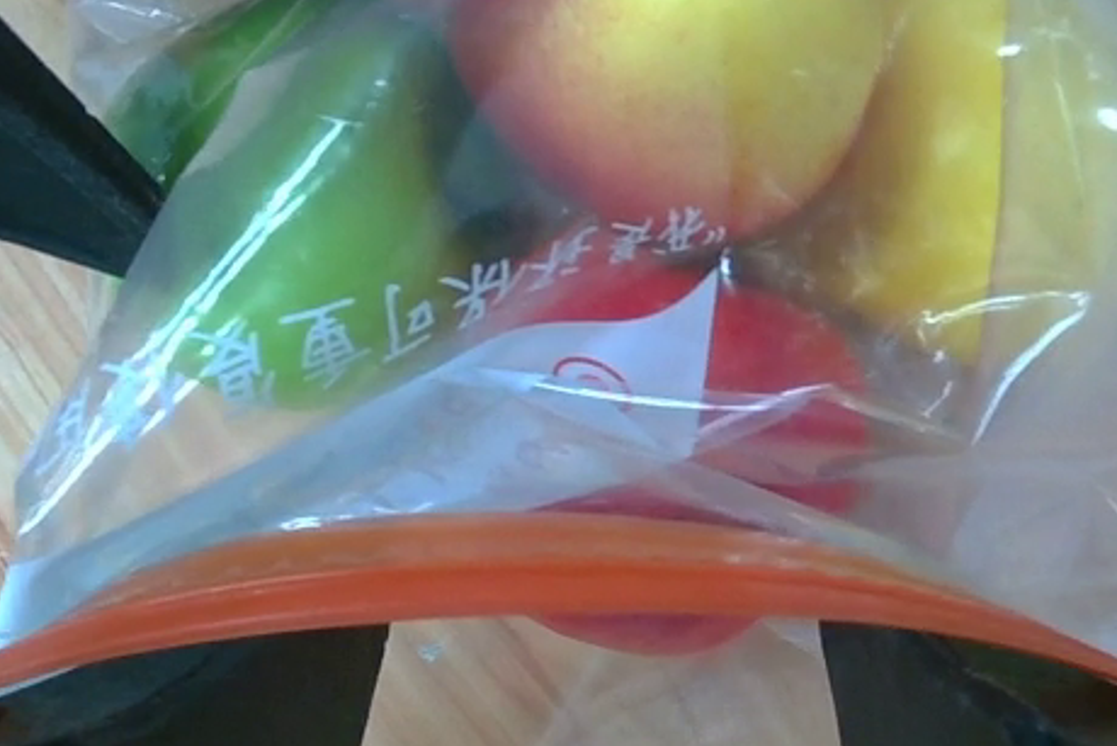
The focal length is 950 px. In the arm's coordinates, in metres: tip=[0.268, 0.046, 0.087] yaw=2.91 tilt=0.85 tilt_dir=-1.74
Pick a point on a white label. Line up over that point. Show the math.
White label: pixel (664, 355)
Where the gripper would land: (636, 506)
Gap right in the picture ≈ 0.011 m
Gap up in the picture ≈ 0.029 m
Picture right, in the arm's axes = (cos(yaw), sin(yaw)) = (cos(2.91), sin(2.91)) = (-0.973, 0.230)
Picture up, in the arm's axes = (-sin(yaw), cos(yaw)) = (-0.230, -0.973)
Move = gap right × picture right + gap up × picture up = 0.011 × (-0.973, 0.230) + 0.029 × (-0.230, -0.973) = (-0.017, -0.026) m
Target = tip + move = (0.268, 0.046) + (-0.017, -0.026) = (0.251, 0.020) m
Distance to move = √((-0.017)² + (-0.026)²) = 0.031 m
Lined up before moving (within 0.02 m)? 0.031 ≥ 0.02, so no
